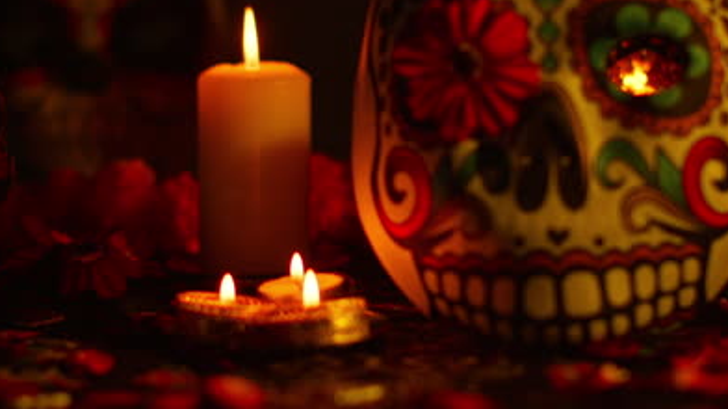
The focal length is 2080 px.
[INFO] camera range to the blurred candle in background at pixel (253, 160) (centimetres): 84.7
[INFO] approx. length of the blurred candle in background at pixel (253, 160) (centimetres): 10.8
